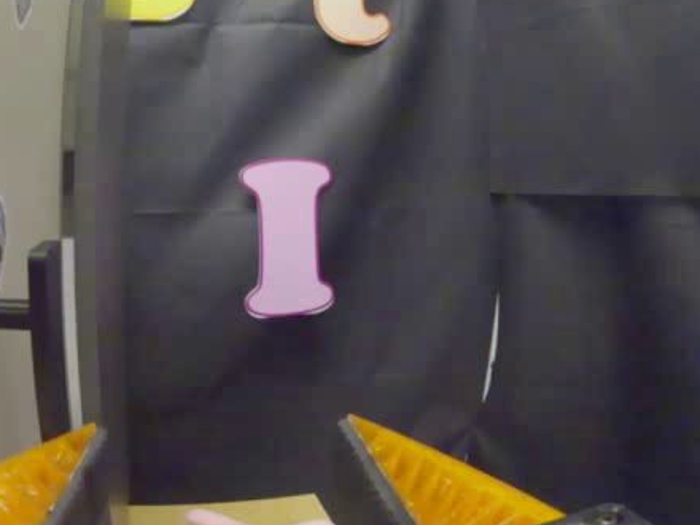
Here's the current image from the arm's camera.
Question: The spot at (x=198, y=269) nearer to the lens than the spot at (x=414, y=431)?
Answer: yes

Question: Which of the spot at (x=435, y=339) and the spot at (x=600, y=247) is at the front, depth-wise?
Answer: spot at (x=600, y=247)

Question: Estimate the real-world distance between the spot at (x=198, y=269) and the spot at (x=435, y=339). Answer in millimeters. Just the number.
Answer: 499

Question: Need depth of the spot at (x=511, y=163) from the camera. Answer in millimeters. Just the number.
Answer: 972

